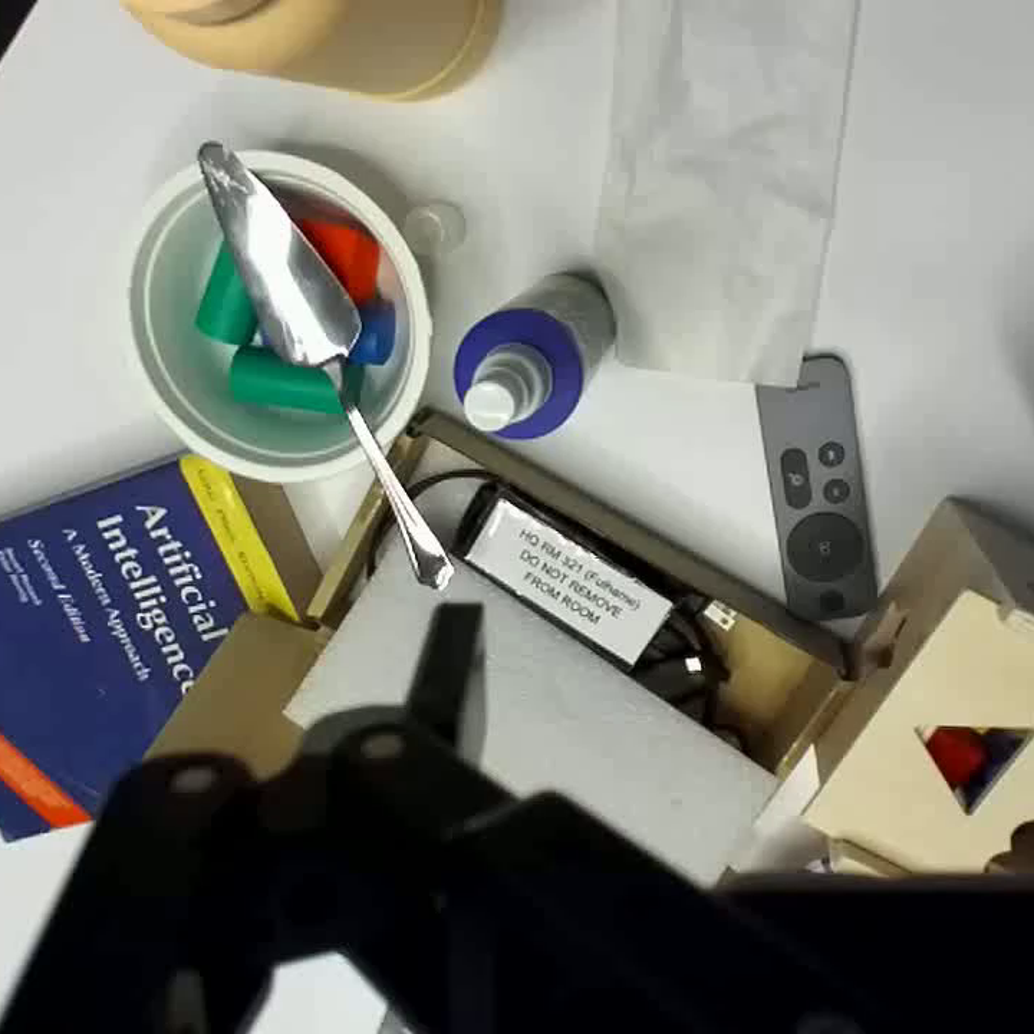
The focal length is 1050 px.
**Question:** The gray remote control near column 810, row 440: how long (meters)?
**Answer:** approximately 0.130 meters

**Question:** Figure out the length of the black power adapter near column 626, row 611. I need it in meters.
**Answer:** approximately 0.161 meters

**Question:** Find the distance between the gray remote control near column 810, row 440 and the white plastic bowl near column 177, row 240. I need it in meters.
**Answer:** approximately 0.324 meters

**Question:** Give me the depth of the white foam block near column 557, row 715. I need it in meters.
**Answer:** approximately 0.539 meters

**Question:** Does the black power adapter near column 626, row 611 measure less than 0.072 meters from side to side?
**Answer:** yep

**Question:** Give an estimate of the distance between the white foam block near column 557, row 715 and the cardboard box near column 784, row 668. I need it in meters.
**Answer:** approximately 0.123 meters

